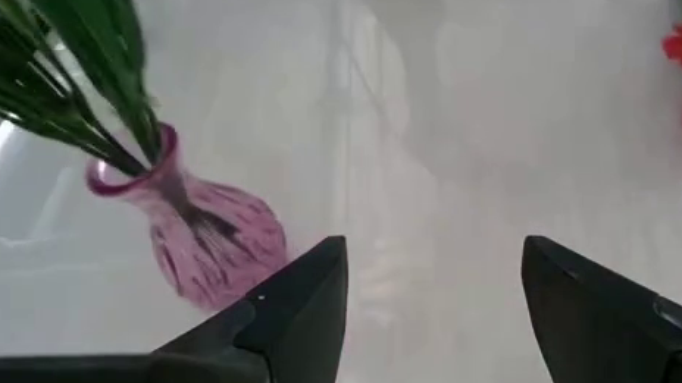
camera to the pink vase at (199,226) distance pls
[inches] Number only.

8.6

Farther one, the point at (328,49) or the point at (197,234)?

point at (328,49)

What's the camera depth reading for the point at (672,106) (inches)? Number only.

10.4

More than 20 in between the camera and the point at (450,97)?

nope

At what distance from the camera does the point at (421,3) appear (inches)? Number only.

15.4

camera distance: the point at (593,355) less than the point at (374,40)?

yep

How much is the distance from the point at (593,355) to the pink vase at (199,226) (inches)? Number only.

7.0

